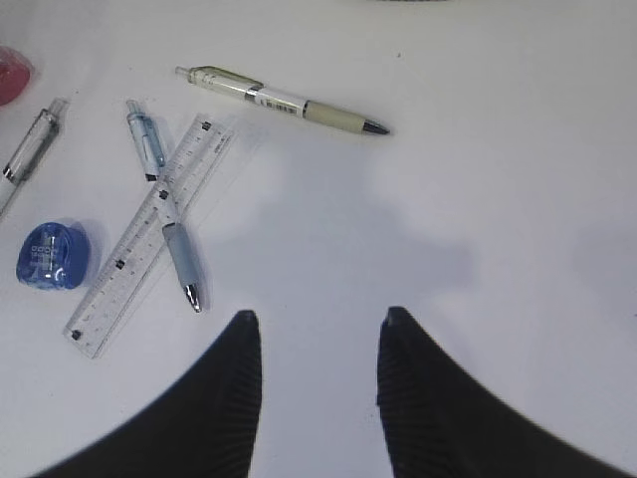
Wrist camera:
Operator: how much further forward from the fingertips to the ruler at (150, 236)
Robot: approx. 17.5 cm
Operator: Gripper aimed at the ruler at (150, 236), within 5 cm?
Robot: nope
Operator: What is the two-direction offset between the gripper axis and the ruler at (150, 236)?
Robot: 9.9 cm to the left; 6.2 cm down
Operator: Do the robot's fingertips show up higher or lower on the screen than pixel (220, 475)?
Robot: higher
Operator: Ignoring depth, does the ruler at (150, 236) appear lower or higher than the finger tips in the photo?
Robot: higher
